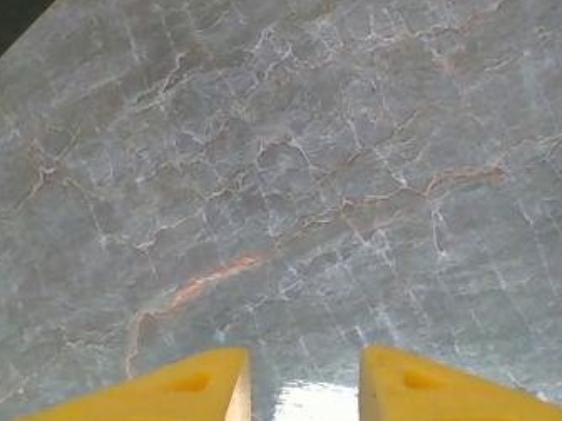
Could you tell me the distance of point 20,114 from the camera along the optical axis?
1.149 ft

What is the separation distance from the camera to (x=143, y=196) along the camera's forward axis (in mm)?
315

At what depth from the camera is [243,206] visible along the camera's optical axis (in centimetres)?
28.8

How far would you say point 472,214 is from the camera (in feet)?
0.786

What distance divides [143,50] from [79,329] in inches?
5.79

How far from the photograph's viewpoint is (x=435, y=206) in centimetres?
24.6

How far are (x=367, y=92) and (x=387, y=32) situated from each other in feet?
0.081

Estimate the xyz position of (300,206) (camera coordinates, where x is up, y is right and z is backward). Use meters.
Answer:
(0.002, 0.008, -0.274)

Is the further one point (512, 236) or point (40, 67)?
point (40, 67)

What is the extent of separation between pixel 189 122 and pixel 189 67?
2.5 cm

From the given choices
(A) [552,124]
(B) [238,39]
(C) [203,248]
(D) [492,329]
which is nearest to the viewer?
(A) [552,124]

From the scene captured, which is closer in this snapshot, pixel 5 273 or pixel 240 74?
pixel 240 74

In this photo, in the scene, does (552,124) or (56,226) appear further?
(56,226)

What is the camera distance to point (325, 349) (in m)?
0.278

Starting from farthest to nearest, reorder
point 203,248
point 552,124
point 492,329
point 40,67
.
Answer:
point 40,67
point 203,248
point 492,329
point 552,124

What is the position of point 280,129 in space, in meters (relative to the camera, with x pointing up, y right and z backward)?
(0.034, 0.000, -0.274)

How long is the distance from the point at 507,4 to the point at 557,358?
12.6 cm

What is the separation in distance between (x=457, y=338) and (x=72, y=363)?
0.670ft

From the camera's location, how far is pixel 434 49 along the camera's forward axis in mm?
237

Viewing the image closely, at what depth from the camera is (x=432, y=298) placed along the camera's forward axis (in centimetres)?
25.2

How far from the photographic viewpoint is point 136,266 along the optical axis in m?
0.323

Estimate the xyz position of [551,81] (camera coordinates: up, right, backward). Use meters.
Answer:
(0.045, 0.094, -0.219)

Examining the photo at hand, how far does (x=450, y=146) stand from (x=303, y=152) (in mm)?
62
